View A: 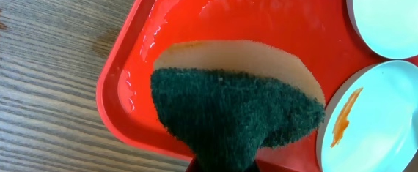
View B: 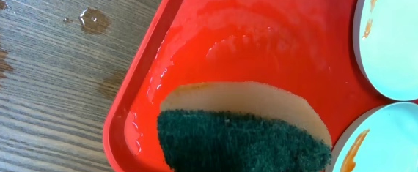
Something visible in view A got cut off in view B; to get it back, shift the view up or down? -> down
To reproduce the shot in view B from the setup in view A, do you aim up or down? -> up
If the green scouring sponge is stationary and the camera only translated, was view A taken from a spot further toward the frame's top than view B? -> no
